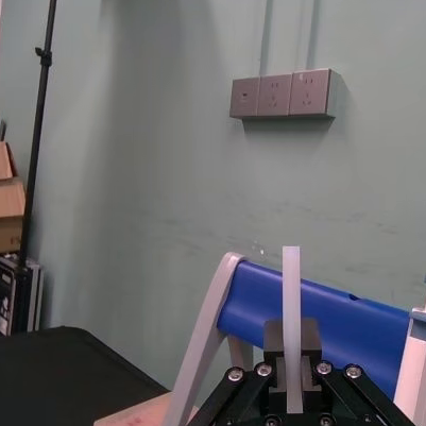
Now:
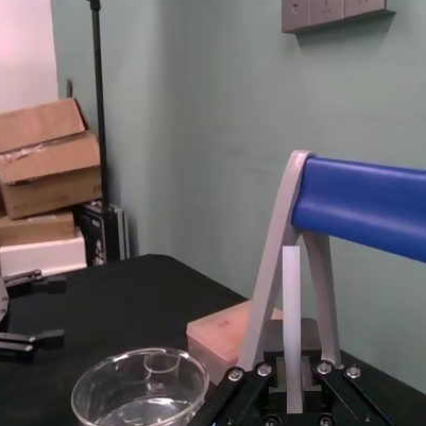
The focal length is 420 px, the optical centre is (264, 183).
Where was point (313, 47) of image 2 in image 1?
[258, 135]
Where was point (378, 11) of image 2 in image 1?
[319, 114]
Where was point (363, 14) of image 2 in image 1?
[306, 115]
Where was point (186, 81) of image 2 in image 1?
[129, 145]
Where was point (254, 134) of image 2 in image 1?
[191, 208]
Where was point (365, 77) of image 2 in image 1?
[303, 171]
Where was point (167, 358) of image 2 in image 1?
out of view
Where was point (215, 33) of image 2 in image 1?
[164, 105]
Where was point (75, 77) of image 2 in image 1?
[11, 121]
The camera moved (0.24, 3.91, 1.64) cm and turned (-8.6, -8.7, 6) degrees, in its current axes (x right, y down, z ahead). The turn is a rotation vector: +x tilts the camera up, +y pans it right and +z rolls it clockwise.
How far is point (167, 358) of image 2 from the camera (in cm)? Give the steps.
Match in image 1: out of view, so can't triangulate
Depth by eye ≈ 34.1 cm
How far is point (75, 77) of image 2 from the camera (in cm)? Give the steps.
Match in image 1: (11, 121)
Lens distortion: small
Corrected for the turn = (11, 121) rotated by (8.6, 8.7, -6) degrees = (78, 85)
Parallax in y = 85 − 77 = 8 px, too small to triangulate
Depth by eye ≈ 224.1 cm
